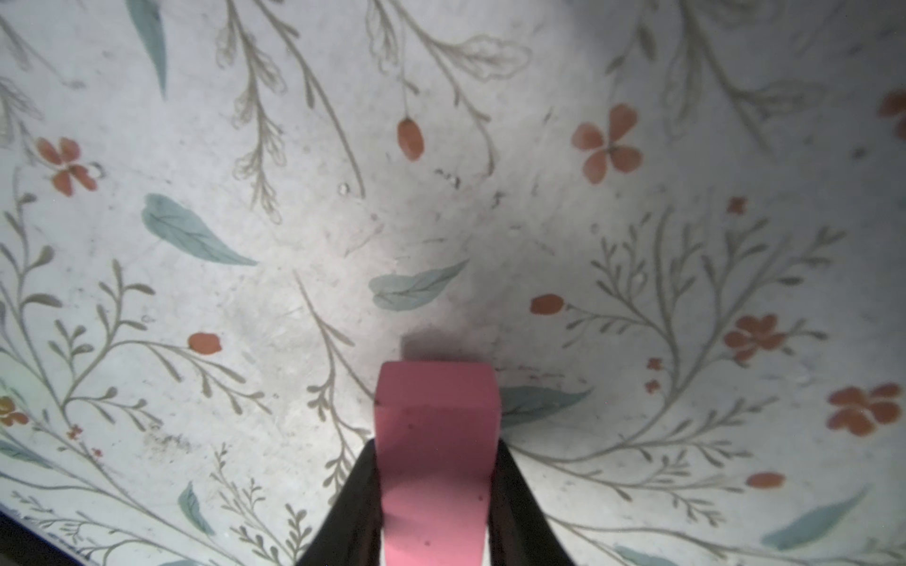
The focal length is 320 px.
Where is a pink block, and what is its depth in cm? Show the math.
Pixel: (435, 399)
Endpoints: (377, 463), (494, 463)
Apparent size = 494 − 377 = 117 px
Real size ≈ 2.9 cm
Depth = focal length × real size ÷ apparent size = 320 × 2.9 ÷ 117 = 7.9 cm
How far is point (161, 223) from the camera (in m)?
0.083
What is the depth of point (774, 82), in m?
0.059
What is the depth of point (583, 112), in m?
0.064
